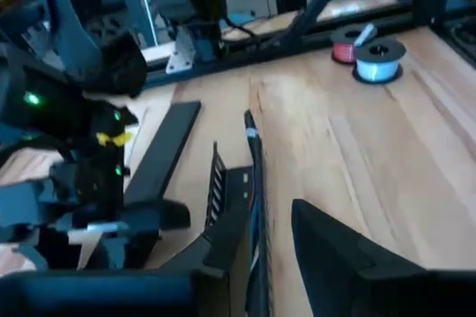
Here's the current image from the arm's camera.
Ignore everything else; how wide is the blue roll in cm? About 5.6 cm
